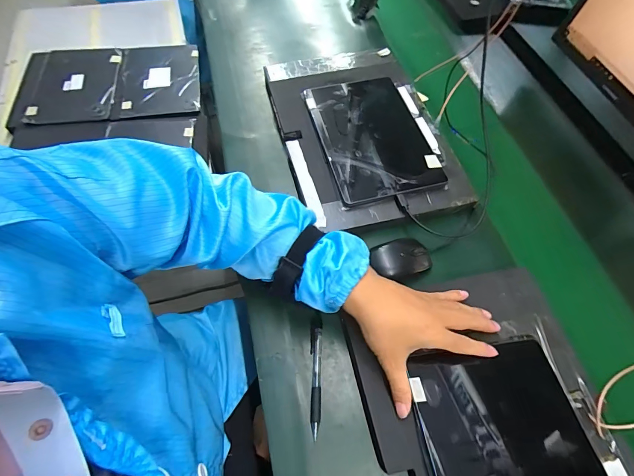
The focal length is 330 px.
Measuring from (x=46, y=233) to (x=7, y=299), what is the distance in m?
0.047

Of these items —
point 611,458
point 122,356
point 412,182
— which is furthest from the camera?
point 412,182

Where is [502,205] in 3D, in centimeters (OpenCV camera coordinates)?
(43.8, -7.6, 78.2)

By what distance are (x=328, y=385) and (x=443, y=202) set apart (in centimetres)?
30.9

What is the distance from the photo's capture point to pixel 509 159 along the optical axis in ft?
2.492

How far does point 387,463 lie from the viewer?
35.1 cm

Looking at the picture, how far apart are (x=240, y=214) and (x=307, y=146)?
0.242 m

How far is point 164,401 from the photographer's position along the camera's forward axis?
0.331m

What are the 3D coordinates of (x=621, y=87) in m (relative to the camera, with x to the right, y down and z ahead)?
(0.561, -0.278, 0.610)

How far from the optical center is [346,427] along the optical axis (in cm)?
38.0

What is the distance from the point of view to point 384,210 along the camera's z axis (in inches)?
19.39

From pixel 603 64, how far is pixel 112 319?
2.870ft

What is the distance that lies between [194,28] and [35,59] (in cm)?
58.6

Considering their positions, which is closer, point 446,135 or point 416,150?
point 416,150

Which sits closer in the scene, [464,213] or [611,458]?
[611,458]

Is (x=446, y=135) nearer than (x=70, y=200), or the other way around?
(x=70, y=200)

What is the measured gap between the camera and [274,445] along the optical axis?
37.2cm

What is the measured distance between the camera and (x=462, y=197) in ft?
1.669

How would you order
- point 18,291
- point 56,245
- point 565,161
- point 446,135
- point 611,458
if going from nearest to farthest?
point 18,291 → point 56,245 → point 611,458 → point 446,135 → point 565,161

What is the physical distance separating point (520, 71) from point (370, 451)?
0.832m

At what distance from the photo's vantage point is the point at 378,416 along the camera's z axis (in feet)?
1.191

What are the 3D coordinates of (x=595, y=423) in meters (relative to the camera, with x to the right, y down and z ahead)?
(0.309, 0.205, 0.368)

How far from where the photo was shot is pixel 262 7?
79.2 cm
